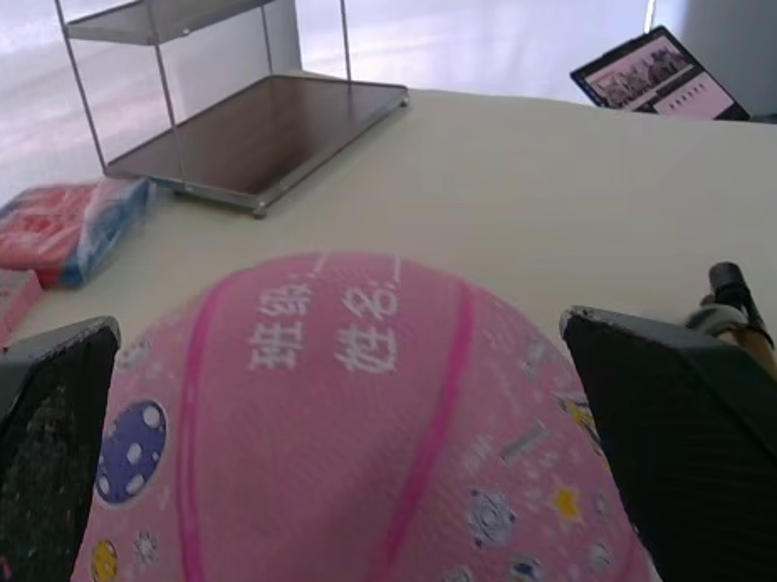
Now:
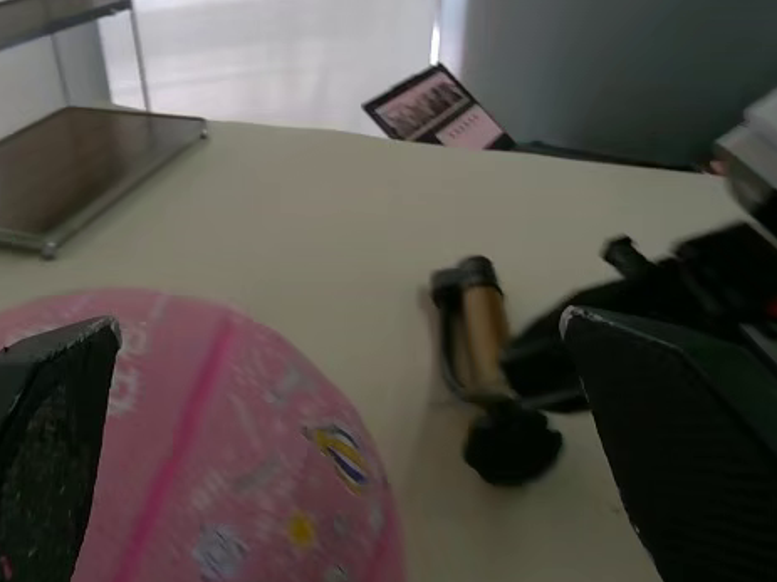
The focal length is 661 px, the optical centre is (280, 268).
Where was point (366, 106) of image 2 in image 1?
[574, 74]
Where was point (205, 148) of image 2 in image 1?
[406, 116]
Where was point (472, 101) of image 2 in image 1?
[698, 68]
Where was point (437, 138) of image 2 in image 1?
[654, 109]
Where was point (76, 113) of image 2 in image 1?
[278, 81]
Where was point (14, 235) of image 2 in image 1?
[227, 194]
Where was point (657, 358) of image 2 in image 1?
on the gripper
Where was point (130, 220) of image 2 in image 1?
[332, 184]
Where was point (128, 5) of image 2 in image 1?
out of view
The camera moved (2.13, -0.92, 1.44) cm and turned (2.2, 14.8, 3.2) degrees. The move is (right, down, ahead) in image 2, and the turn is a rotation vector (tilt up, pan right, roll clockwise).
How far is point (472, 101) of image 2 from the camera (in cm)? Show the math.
Match in image 1: (698, 68)
Lens distortion: small
With the camera's turn undone = (698, 68) rotated by (-2.2, -14.8, -3.2) degrees = (476, 100)
Parallax in x = 476 - 472 = 4 px, too small to triangulate
Estimated depth ≈ 121.1 cm
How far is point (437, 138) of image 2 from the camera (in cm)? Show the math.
Match in image 1: (654, 109)
Lens distortion: small
With the camera's turn undone = (654, 109) rotated by (-2.2, -14.8, -3.2) degrees = (444, 136)
Parallax in x = 444 - 437 = 7 px, too small to triangulate
Estimated depth ≈ 107.1 cm
